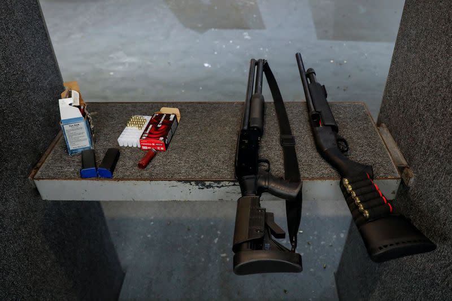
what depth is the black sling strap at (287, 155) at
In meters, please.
1.199 m or so.

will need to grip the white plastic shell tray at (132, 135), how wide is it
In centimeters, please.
6.0 cm, roughly.

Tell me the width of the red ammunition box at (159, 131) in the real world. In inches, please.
It measures about 2.7 in.

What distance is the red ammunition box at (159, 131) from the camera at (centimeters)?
It's roughly 125.4 cm from the lens.

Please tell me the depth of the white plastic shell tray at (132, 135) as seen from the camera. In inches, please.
Estimated at 49.9 in.

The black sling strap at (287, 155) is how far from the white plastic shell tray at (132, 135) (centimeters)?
About 38.2 cm.

